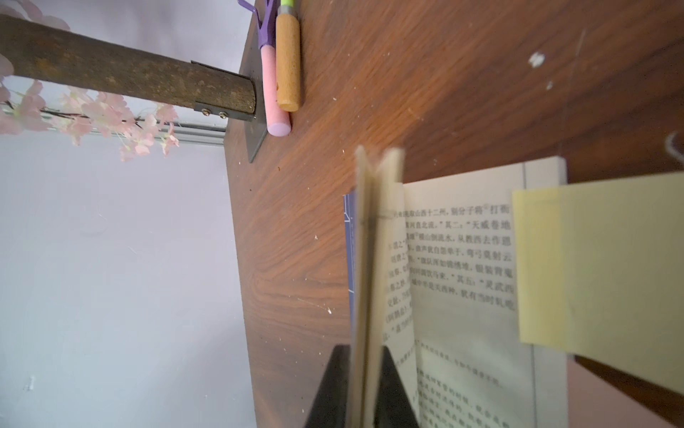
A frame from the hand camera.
Query: Check whether the end effector's approach axis comes within 2 inches of the pale green sticky note at (599, 273). (yes/no)
Result: no
